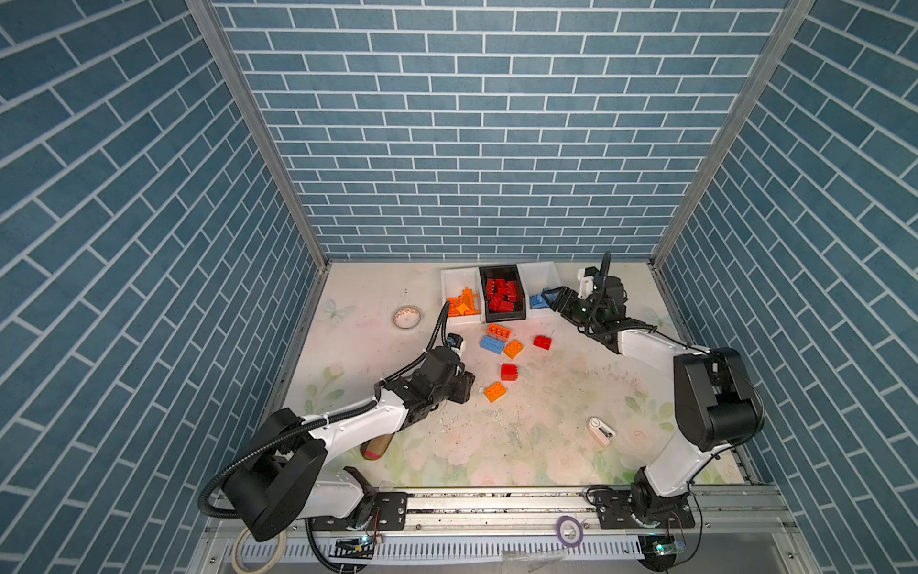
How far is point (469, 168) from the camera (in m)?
0.997
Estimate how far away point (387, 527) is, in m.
0.734
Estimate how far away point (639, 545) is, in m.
0.720
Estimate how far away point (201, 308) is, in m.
0.719
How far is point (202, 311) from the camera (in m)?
0.722
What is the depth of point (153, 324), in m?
0.611
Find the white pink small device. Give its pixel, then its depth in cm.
(600, 430), 84.9 cm
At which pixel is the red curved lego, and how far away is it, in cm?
(539, 341), 101.4 cm
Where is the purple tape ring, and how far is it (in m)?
(570, 532), 0.733 m
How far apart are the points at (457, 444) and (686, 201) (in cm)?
96.0
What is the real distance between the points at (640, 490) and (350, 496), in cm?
53.6
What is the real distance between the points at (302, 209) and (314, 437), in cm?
84.1
